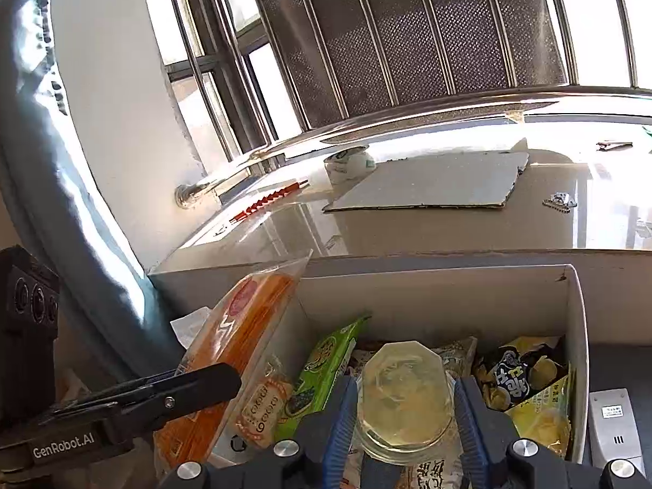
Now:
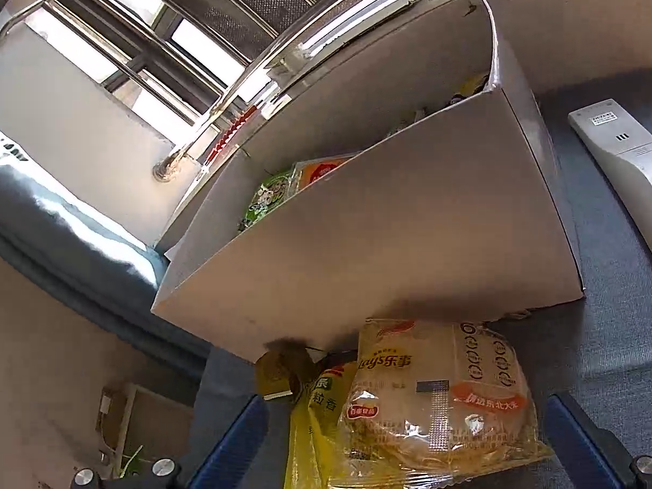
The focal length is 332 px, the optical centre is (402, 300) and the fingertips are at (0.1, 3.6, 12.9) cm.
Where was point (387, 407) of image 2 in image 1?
out of view
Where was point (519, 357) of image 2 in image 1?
out of view
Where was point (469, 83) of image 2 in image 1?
[527, 341]
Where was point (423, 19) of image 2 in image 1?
[523, 268]
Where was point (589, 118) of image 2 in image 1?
[602, 406]
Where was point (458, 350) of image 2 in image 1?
out of view
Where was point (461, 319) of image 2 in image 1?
out of view
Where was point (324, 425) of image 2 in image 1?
out of view
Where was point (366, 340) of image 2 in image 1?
out of view
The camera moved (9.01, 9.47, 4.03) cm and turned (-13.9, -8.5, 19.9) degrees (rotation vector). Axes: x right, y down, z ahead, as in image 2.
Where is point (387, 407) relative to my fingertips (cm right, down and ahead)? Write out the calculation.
In image 1: out of view, so can't triangulate
Estimated depth ≈ 12.3 cm
Right of the camera = (x - centre x) × depth / focal length = (387 - 402) × 12.3 / 332 = -0.6 cm
Down from the camera = (y - centre y) × depth / focal length = (407 - 300) × 12.3 / 332 = 4.0 cm
From the fingertips = (right, down, depth) - fingertips = (-0.6, 4.0, 12.3) - (0.1, 3.6, 12.9) = (-0.7, 0.4, -0.6) cm
Would closing now pinch that exact spot? yes
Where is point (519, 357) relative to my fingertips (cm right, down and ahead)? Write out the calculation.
In image 1: out of view, so can't triangulate
Estimated depth ≈ 16.0 cm
Right of the camera ≈ 5.9 cm
Down from the camera ≈ 2.9 cm
From the fingertips = (right, down, depth) - fingertips = (5.9, 2.9, 16.0) - (0.1, 3.6, 12.9) = (5.8, -0.7, 3.1) cm
Would closing now pinch that exact spot? no
